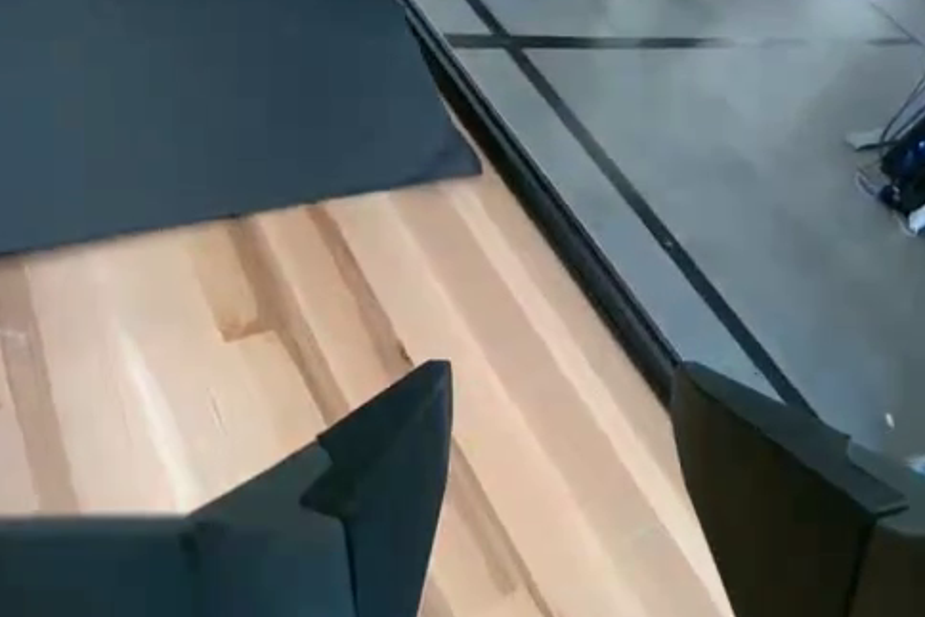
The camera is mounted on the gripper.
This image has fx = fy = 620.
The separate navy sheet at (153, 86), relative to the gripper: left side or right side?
Left
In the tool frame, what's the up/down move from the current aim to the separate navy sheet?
Up: 39 millimetres
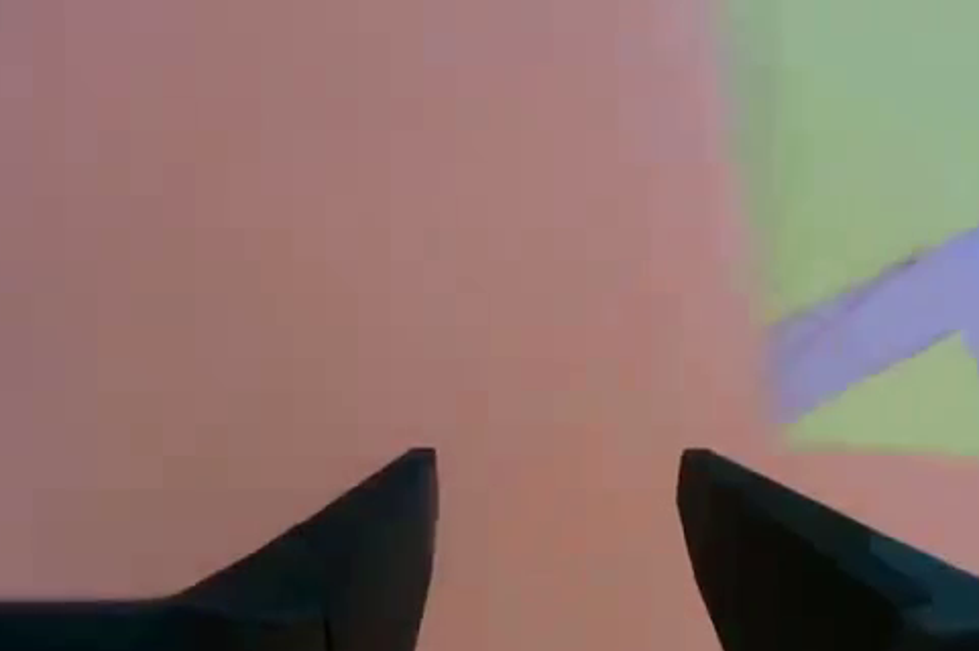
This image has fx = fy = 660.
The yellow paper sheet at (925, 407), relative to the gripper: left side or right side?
Right
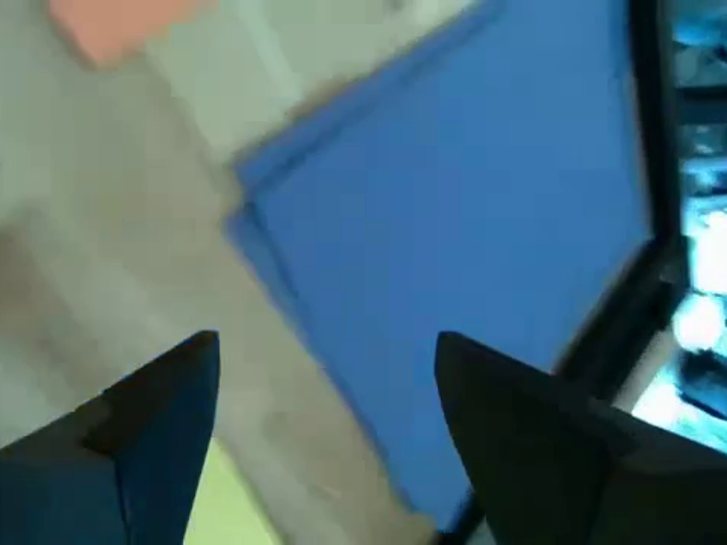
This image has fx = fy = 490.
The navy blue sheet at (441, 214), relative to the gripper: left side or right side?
Right
